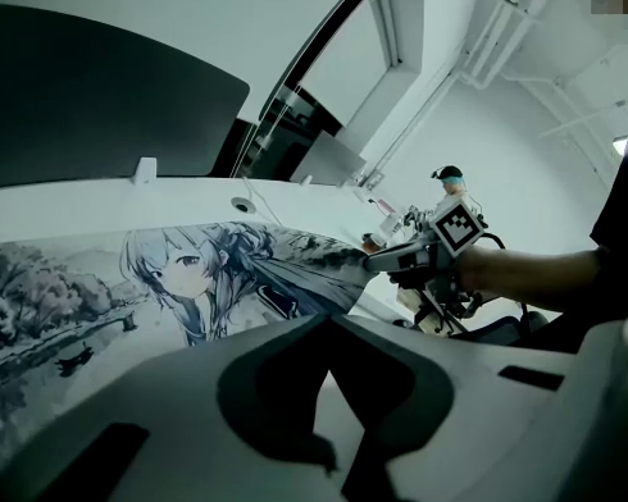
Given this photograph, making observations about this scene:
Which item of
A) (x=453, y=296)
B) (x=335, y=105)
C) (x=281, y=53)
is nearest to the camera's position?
(x=453, y=296)

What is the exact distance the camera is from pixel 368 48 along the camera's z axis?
2.173ft

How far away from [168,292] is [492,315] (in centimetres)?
313.3

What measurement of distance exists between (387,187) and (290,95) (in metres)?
1.94

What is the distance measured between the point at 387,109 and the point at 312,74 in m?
0.70

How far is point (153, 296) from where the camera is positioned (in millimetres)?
207

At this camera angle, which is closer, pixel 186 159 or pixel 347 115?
pixel 186 159

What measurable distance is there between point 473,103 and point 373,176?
1741 mm

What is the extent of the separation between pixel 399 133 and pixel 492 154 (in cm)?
124.7

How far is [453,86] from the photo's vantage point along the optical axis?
150.8 cm

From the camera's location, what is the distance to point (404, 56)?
2.617 ft

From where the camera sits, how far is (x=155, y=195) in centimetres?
30.5

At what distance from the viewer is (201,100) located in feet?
0.86

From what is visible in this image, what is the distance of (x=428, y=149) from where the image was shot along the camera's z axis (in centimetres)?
192.7

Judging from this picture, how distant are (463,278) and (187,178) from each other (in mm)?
586

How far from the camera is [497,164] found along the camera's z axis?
1.63m

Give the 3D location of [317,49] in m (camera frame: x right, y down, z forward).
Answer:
(0.002, -0.808, 0.534)

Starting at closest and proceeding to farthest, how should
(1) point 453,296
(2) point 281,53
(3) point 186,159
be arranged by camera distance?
(1) point 453,296
(3) point 186,159
(2) point 281,53

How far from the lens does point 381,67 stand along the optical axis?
2.862 feet

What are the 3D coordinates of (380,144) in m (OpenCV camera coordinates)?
(0.582, -0.935, 1.484)

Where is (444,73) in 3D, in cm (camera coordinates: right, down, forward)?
(137.4, -183.1, 127.0)

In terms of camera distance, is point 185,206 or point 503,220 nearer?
point 185,206

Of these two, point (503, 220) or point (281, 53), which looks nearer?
point (281, 53)
